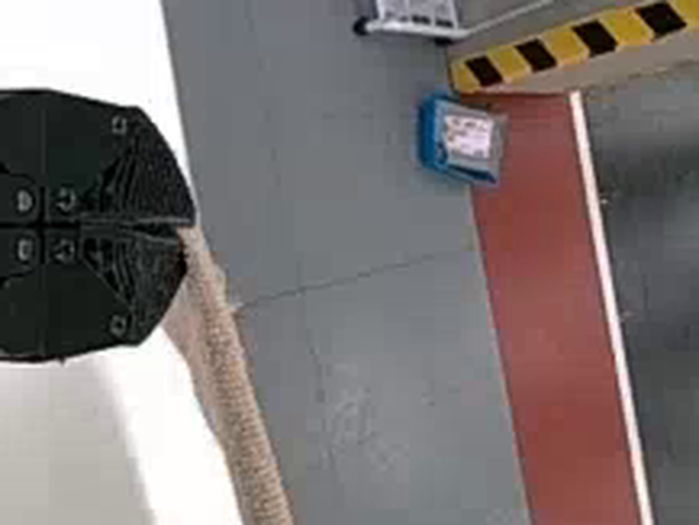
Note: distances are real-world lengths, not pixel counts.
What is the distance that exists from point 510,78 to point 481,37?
16.5cm

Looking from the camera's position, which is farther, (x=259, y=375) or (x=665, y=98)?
(x=665, y=98)

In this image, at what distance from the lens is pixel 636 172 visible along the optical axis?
334.8 centimetres

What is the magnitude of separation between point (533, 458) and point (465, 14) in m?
1.51

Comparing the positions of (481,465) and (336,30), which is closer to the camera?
(336,30)

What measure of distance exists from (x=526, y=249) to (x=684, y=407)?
5.407ft

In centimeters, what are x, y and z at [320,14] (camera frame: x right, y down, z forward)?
(-7.5, -66.9, 186.0)

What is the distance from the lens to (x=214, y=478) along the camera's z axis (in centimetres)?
55.0

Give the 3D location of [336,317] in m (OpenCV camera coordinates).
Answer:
(-0.027, 0.137, 1.798)

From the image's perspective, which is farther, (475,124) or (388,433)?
(475,124)

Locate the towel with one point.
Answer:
(246, 458)

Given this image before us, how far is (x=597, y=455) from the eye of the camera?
2.71 meters

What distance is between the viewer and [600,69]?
2.10 metres

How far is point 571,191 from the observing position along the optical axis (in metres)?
2.80

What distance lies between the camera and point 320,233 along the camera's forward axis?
1784 millimetres

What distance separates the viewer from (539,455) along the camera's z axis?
2.40m

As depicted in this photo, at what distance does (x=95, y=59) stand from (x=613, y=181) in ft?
9.74

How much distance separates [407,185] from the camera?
2.05 meters
